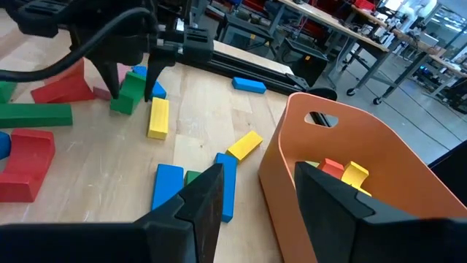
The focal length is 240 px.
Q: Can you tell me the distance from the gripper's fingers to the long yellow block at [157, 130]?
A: 229 mm
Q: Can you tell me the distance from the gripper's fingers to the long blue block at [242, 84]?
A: 401 mm
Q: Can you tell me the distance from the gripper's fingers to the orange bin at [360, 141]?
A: 312 mm
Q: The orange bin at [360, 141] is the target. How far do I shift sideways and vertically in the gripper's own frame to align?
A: 182 mm to the right, then 84 mm down
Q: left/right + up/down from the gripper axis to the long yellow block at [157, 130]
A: 112 mm to the left, then 50 mm down
